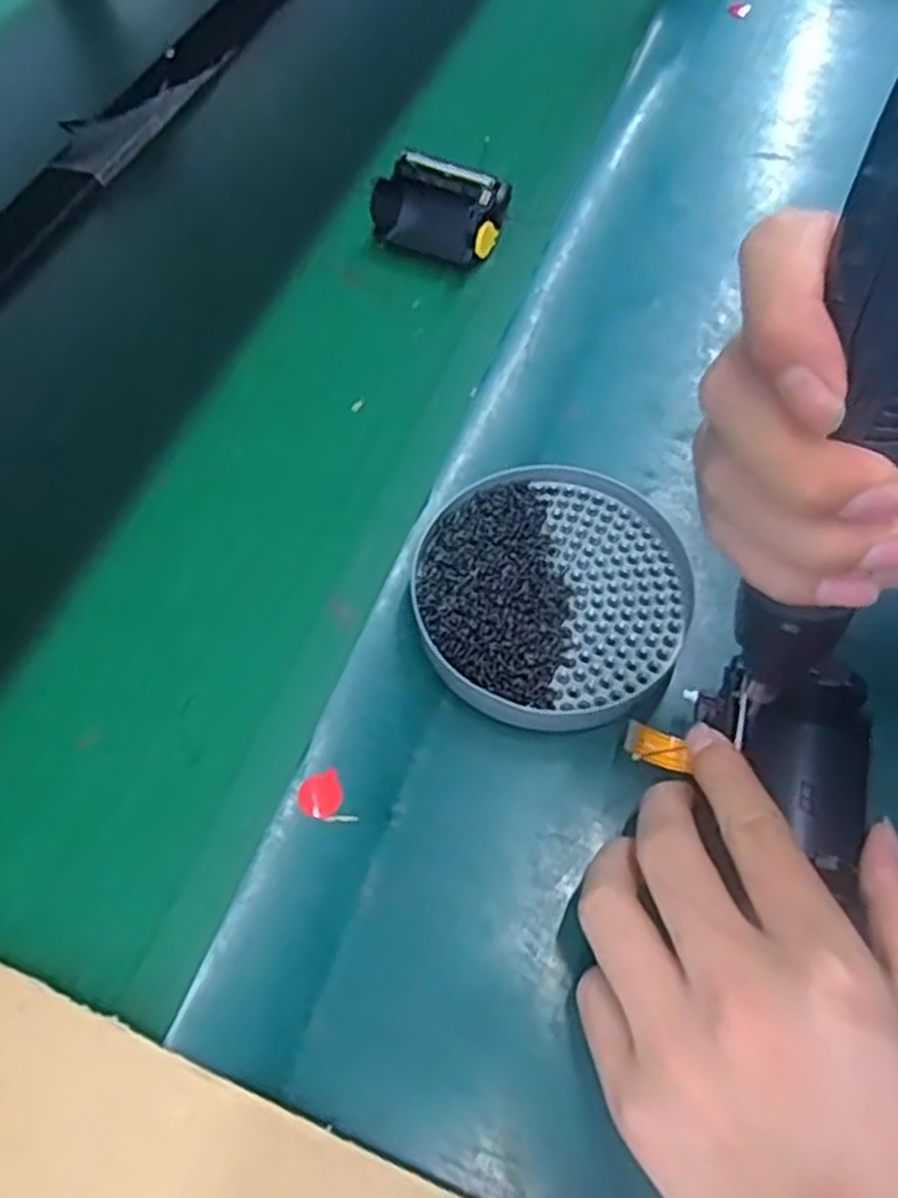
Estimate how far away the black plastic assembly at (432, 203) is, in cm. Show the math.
Opposite edges: (372, 191), (501, 230)
Actual size ≈ 7.8 cm
Size in the image = √((501 − 372)² + (230 − 191)²) = 135 px
Focal length ≈ 840 px
Distance from the camera = focal length × actual size / size in the image = 840 × 7.8 / 135 = 48.5 cm
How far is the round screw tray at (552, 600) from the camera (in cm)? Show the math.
Opposite edges: (409, 598), (695, 598)
Actual size ≈ 12.0 cm
Size in the image = 695 − 409 = 286 px
Distance from the camera = focal length × actual size / size in the image = 840 × 12.0 / 286 = 35.2 cm
